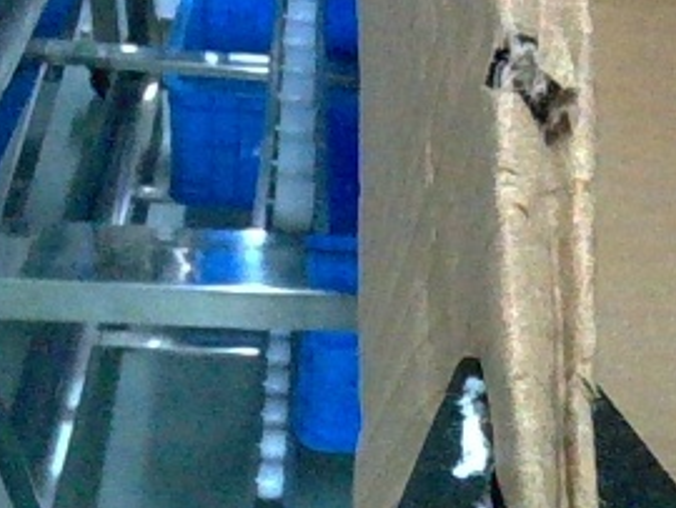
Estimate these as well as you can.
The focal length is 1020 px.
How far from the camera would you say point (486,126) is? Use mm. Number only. 85
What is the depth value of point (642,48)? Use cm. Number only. 30.9
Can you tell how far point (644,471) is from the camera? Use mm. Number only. 76
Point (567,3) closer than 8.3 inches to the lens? Yes.
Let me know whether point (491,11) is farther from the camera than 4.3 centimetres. Yes.
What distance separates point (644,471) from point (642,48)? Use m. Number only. 0.257
